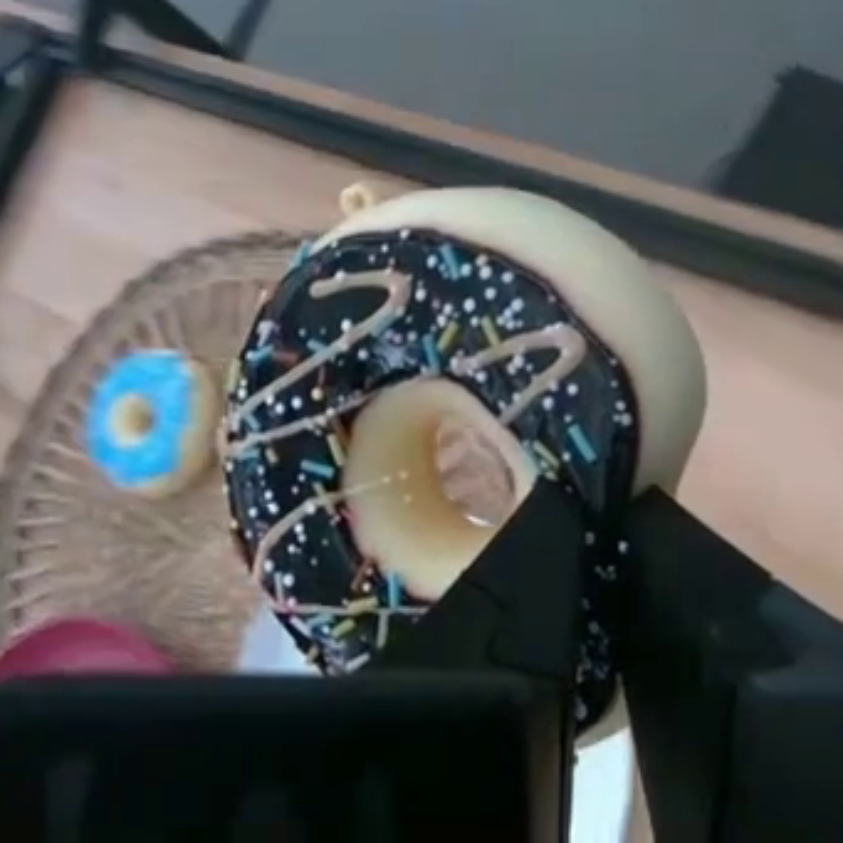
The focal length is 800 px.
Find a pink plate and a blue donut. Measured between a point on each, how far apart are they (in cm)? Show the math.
Pink plate: pixel (70, 646), depth: about 44.7 cm
Blue donut: pixel (154, 396), depth: about 44.9 cm
Gap across the image: about 14.8 cm
Depth gap = 44.9 - 44.7 = 0.2 cm
Total distance = sqrt(gap across the image^2 + depth gap^2) = sqrt(14.8^2 + 0.2^2) = 14.8 cm
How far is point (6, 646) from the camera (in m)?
0.494
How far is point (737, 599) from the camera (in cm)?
7.1
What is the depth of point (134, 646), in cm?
42.6
